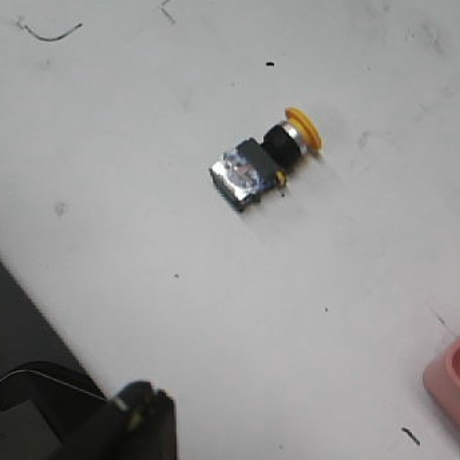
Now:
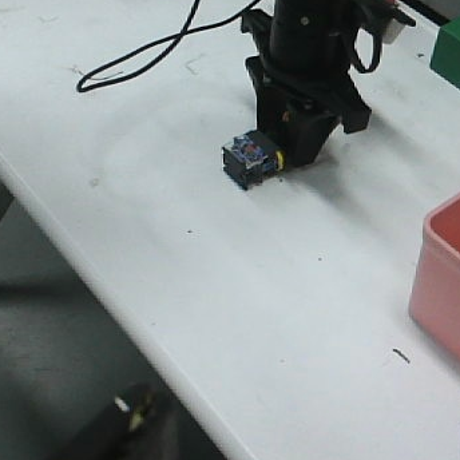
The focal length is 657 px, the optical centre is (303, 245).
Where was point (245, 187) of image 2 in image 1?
[240, 208]
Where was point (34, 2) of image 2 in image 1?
out of view
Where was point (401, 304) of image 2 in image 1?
[416, 371]
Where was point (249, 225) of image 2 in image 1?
[245, 264]
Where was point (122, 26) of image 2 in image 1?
out of view
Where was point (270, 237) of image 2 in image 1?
[270, 280]
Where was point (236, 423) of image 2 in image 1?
out of view
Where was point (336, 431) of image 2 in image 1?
out of view
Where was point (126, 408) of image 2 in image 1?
on the gripper
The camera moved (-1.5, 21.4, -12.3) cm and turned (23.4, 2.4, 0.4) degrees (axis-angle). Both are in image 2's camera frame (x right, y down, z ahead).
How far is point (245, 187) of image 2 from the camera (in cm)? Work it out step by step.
Match in image 1: (240, 208)
Lens distortion: small
Corrected for the turn = (240, 208) rotated by (-23.4, -2.4, -0.4) degrees = (207, 488)
Shift in y = 488 - 187 = 301 px
Pixels from centre = 488 - 245 = 243 px
Depth = (focal length * move down - pixels from centre * move ahead) / shift = (657 * 21.4 - 243 * (-12.3)) / 301 = (14059.8 - (-2988.9)) / 301 = 17048.7 / 301 = 56.6 cm
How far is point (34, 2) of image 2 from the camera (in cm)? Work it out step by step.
Match in image 1: out of view, so can't triangulate
Depth by eye ≈ 69.6 cm
